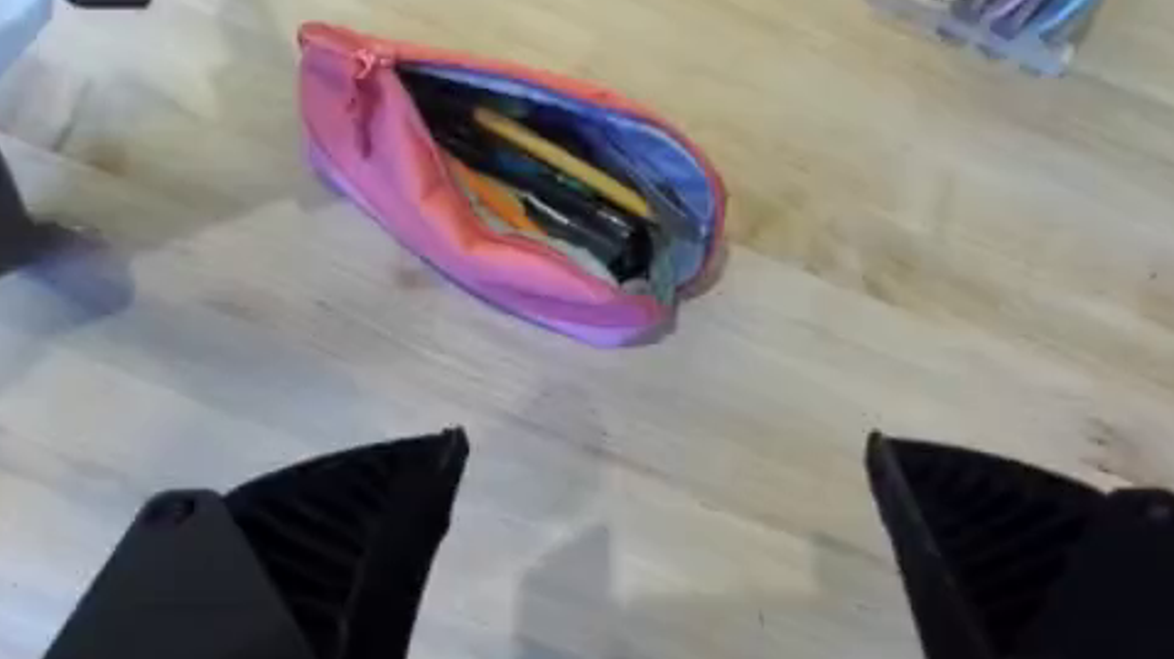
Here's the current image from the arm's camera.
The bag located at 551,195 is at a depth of 46 centimeters.
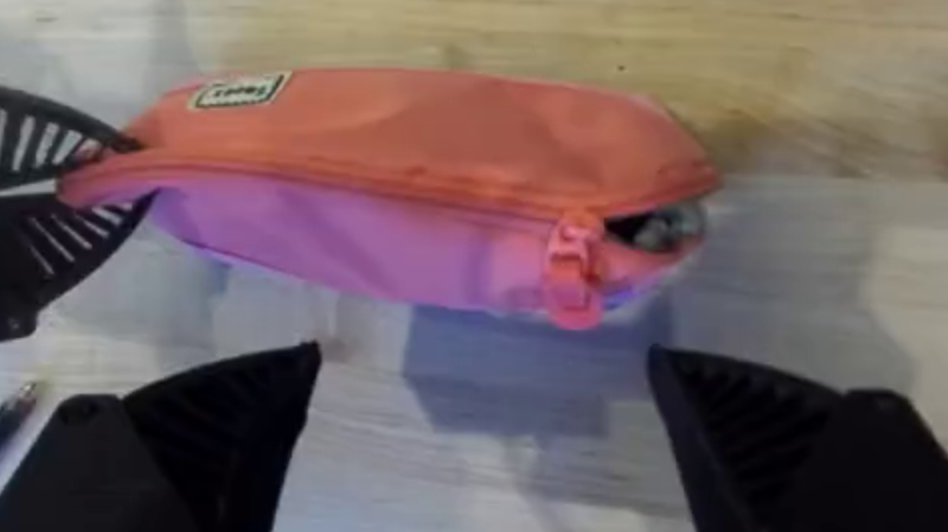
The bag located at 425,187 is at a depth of 22 centimeters.
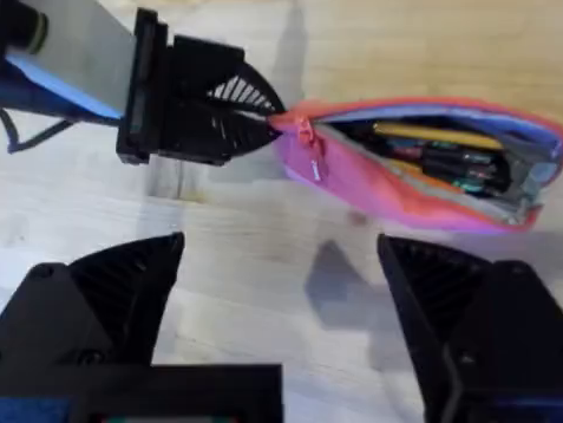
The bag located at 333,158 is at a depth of 34 centimeters.
